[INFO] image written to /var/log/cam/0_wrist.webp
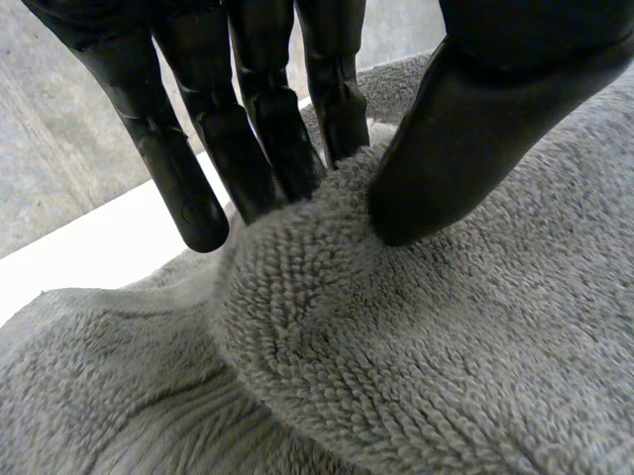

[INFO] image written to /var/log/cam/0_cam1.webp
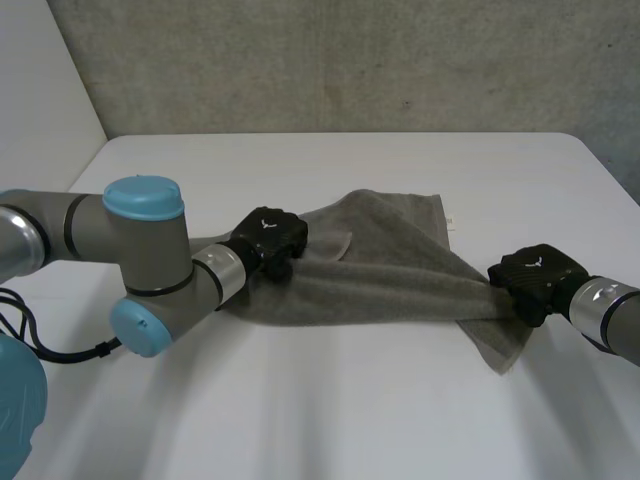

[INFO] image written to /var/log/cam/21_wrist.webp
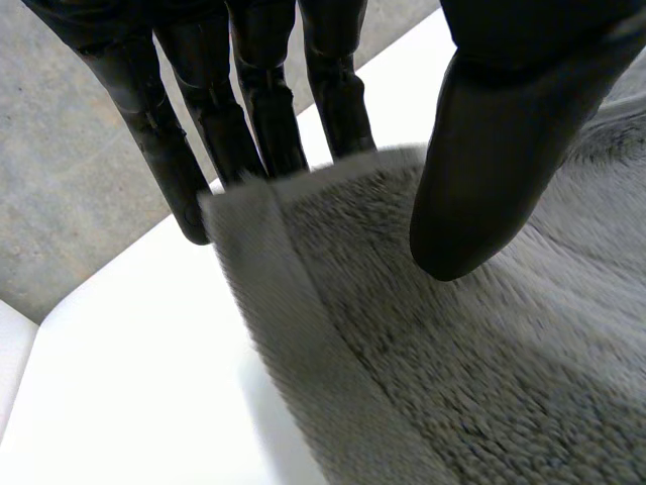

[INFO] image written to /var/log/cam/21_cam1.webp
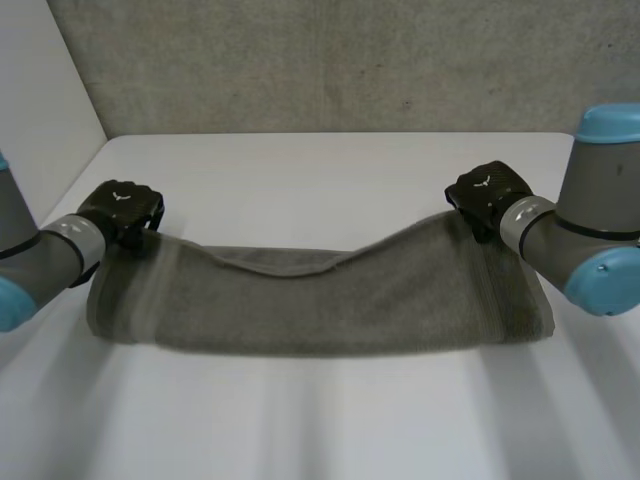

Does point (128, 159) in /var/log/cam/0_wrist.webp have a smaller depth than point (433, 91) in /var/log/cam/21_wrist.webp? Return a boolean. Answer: False
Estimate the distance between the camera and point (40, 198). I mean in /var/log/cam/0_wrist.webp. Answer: 48.7 cm.
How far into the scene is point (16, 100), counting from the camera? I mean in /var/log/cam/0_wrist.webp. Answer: 46.0 cm.
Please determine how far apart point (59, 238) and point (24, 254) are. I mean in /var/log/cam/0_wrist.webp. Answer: 4.1 cm.
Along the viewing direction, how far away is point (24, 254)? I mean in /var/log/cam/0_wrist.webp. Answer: 45.7 cm.
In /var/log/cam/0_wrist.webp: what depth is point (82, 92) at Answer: 50.7 cm.
